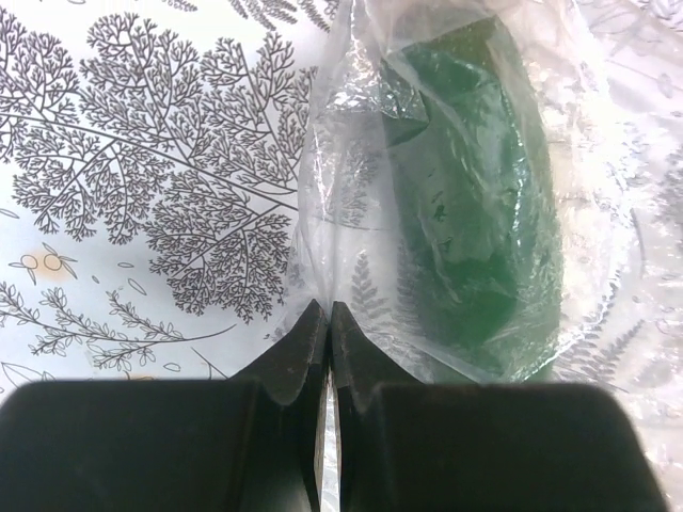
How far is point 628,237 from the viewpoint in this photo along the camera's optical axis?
0.162 m

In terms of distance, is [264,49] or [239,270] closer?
[264,49]

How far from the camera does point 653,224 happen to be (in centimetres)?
16.1

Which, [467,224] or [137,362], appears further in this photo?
[137,362]

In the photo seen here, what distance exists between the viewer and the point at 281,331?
6.87 inches

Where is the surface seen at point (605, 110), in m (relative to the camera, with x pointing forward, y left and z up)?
(0.146, -0.096, 0.053)

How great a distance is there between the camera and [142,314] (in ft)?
0.561

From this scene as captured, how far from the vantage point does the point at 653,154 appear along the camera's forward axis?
15.1cm

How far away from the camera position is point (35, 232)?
158 millimetres

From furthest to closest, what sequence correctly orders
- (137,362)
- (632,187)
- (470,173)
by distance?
(137,362) → (632,187) → (470,173)

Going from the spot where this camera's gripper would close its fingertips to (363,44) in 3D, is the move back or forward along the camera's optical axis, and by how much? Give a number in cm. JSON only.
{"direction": "back", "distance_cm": 1.8}

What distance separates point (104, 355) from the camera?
17.7cm

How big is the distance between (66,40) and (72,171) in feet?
0.142

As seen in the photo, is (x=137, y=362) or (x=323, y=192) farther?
(x=137, y=362)

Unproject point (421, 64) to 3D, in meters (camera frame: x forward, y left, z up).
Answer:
(0.129, -0.027, 0.060)

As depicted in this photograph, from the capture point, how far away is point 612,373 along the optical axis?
0.185 m

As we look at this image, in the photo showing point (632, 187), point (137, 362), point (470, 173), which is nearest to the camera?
point (470, 173)

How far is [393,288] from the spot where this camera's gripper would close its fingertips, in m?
0.024

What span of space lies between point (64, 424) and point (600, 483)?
0.039 meters

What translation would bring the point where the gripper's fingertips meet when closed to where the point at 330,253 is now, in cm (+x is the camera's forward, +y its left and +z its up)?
(0.0, 0.0, 2.0)

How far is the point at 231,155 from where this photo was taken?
0.149 m

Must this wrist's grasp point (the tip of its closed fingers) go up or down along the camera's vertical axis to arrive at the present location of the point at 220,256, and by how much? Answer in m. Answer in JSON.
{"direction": "up", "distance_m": 0.019}

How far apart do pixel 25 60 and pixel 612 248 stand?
0.223 m

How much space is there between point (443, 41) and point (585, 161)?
7.1 cm

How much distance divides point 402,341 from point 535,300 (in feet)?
0.168

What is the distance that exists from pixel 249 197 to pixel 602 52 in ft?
0.431

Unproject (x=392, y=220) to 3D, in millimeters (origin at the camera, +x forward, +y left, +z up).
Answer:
(144, -20, 14)
